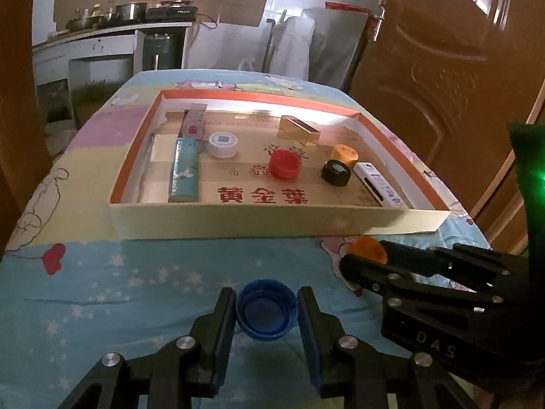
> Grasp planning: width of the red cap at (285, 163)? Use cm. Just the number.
3.0
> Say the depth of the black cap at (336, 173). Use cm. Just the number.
23.5
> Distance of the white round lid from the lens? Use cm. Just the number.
22.2
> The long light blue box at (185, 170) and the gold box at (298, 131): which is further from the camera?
gold box
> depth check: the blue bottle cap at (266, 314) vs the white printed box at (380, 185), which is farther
white printed box
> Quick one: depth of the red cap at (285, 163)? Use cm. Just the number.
22.5
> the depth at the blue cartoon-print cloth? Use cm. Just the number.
13.5
